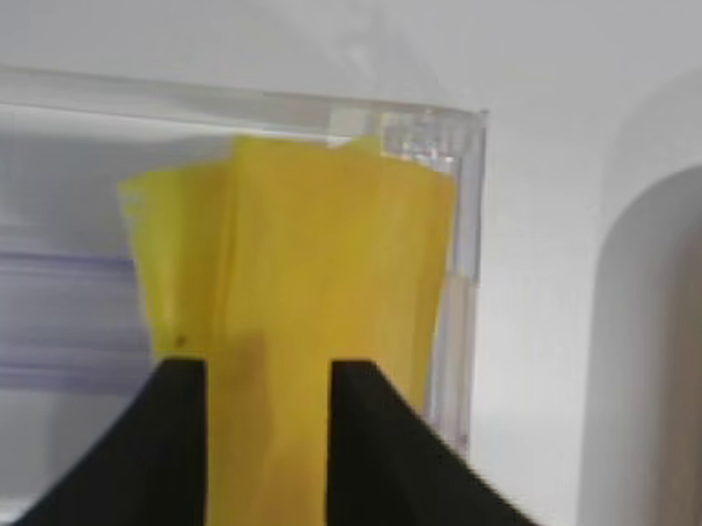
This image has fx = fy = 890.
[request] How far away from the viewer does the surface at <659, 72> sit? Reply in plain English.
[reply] Seen from the camera, the surface at <659, 72> lies at a depth of 21.7 cm.
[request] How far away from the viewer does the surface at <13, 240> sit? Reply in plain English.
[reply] Seen from the camera, the surface at <13, 240> lies at a depth of 21.6 cm.
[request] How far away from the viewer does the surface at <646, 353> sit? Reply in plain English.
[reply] Seen from the camera, the surface at <646, 353> lies at a depth of 22.4 cm.
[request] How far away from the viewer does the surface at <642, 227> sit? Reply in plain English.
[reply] Seen from the camera, the surface at <642, 227> lies at a depth of 22.0 cm.
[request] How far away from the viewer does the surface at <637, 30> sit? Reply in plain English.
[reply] Seen from the camera, the surface at <637, 30> lies at a depth of 21.5 cm.
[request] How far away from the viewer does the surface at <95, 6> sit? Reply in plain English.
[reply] Seen from the camera, the surface at <95, 6> lies at a depth of 21.1 cm.
